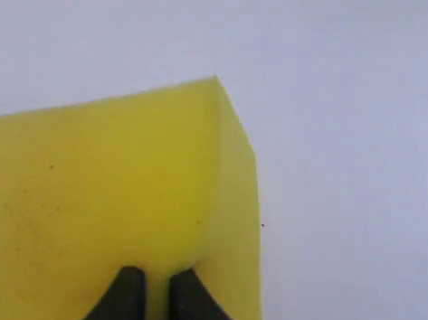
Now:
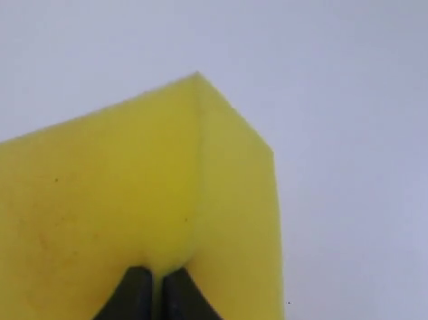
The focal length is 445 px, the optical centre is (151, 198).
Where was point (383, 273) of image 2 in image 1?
[378, 173]
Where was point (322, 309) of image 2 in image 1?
[306, 226]
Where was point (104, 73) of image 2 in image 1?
out of view
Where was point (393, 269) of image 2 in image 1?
[390, 167]
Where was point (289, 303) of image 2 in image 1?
[265, 223]
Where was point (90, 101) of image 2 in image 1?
[11, 13]
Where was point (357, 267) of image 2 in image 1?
[346, 169]
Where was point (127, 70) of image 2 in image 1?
out of view
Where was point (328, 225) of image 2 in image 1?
[306, 124]
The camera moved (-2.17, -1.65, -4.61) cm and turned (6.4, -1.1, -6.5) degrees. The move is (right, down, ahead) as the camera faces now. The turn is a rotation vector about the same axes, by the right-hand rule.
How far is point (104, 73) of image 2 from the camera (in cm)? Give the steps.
In image 1: out of view, so can't triangulate
Estimated depth ≈ 33.1 cm
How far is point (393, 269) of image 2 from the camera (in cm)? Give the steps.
In image 1: (390, 167)
Lens distortion: small
With the camera's turn undone = (390, 167) rotated by (-6.4, 1.1, 6.5) degrees = (401, 245)
Disparity in y = 245 − 269 = -24 px
Pixels from centre = 245 − 198 = 47 px
Depth = (focal length × move down − pixels from centre × move ahead) / disparity = (445 × (-1.65) − 47 × (-4.61)) / (-24) = (-734.25 − (-216.67)) / (-24) = -517.58 / (-24) = 21.6 cm
